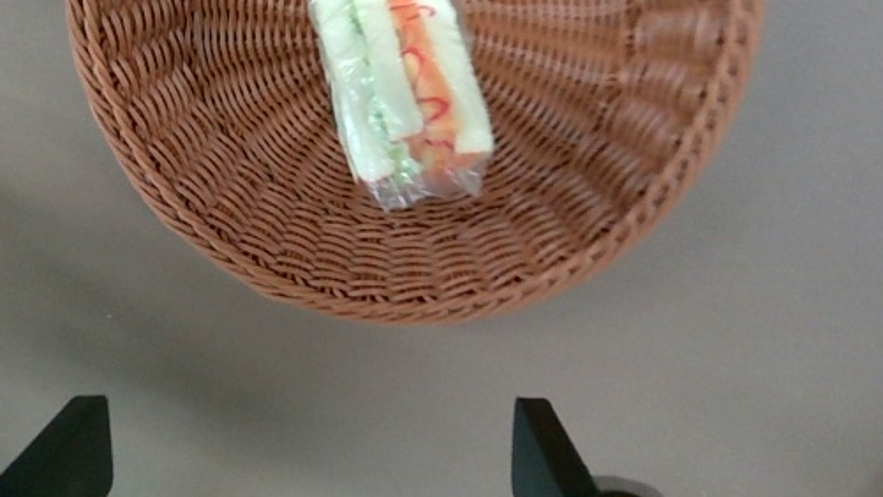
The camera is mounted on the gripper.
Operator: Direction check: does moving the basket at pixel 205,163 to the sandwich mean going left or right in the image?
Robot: right
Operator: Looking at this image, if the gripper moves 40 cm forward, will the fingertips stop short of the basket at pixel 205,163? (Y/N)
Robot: N
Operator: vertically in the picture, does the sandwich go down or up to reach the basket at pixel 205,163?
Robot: down
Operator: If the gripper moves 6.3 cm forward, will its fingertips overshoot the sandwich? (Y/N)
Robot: N
